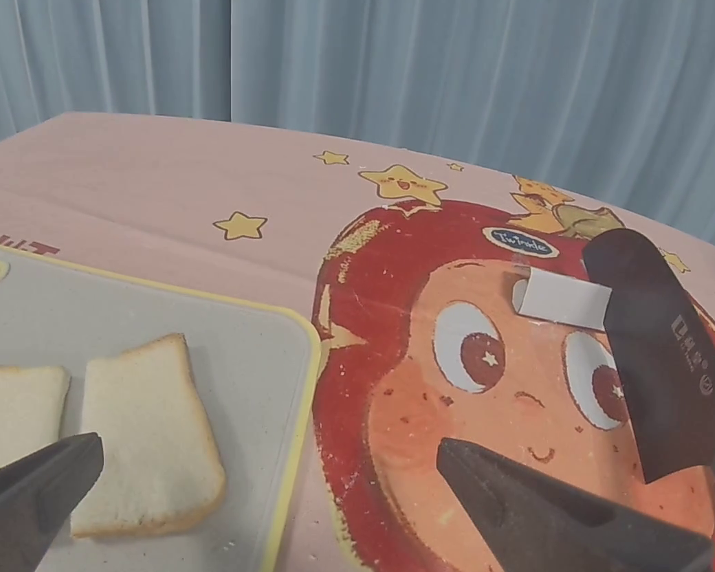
> How far from the camera would you say point x=249, y=35 is?
A: 27.9 in B: 13.3 in
A
> So how far away from us is point x=41, y=38 in this picture?
A: 17.3 in B: 28.8 in C: 47.8 in
B
> Using depth, how far is point x=170, y=7 from point x=180, y=289?
A: 81.4 in B: 37.6 in C: 55.3 in D: 25.5 in
B
> Does point x=170, y=7 appear deeper in the image than point x=575, y=213?
A: Yes B: No
A
> Tell me the distance from the viewpoint to point x=180, y=289.
A: 7.0 in B: 1.5 in C: 3.2 in
A
